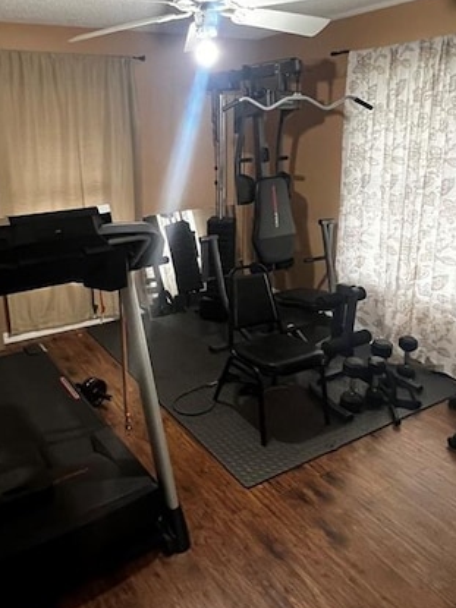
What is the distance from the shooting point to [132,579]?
6.43 feet

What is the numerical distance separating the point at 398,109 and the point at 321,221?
3.09 feet

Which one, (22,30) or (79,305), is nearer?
(22,30)

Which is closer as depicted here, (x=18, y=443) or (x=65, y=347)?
(x=18, y=443)

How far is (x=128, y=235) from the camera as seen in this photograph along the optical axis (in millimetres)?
1631

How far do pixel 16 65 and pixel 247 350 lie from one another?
8.56 feet

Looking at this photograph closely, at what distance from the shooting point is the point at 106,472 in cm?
207

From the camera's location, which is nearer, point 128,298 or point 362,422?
point 128,298

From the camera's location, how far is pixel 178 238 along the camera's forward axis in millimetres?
4193

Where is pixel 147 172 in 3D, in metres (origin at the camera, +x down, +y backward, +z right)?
(-1.19, -4.12, -0.73)

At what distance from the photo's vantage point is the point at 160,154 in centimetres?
415

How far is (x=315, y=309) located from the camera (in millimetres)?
3536

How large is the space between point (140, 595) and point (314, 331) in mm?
2186

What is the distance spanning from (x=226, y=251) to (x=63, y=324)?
153 cm

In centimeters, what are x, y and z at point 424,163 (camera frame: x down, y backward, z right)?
(-93, -317, 123)

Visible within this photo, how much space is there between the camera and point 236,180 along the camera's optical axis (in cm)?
385

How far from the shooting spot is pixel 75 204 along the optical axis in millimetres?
3786

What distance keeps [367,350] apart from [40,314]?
2523 mm

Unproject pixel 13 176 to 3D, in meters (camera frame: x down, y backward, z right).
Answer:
(-0.98, -3.46, -1.63)

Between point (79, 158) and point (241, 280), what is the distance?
1.68 metres

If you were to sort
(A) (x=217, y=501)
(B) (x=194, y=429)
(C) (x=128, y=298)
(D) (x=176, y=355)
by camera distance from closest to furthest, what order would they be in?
(C) (x=128, y=298) → (A) (x=217, y=501) → (B) (x=194, y=429) → (D) (x=176, y=355)

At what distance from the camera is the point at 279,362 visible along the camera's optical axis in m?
2.68

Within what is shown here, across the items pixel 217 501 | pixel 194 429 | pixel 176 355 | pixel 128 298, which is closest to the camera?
pixel 128 298
